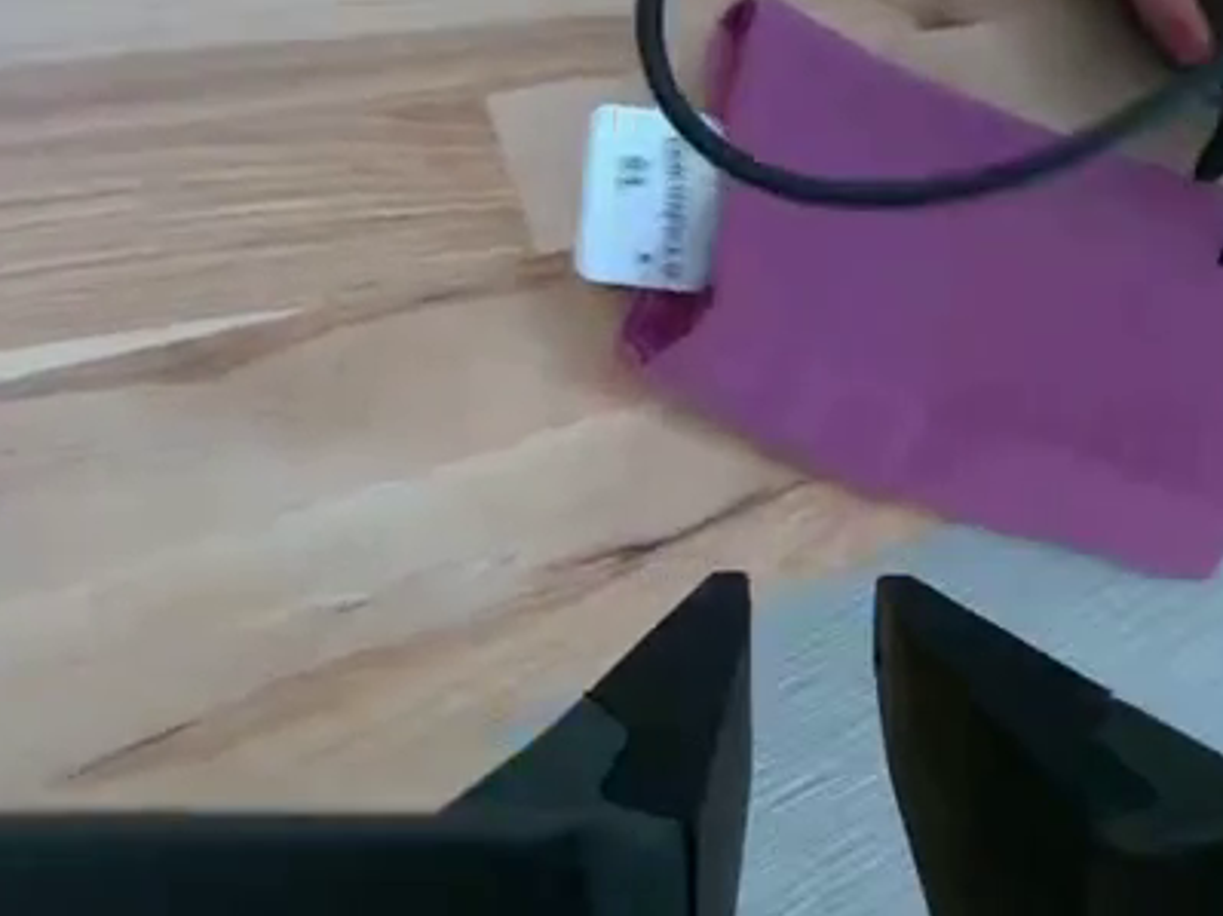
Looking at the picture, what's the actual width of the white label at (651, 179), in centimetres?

3.8

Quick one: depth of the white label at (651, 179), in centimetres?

27.5

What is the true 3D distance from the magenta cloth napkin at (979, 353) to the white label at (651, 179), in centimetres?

12.2

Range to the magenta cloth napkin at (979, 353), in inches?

12.8

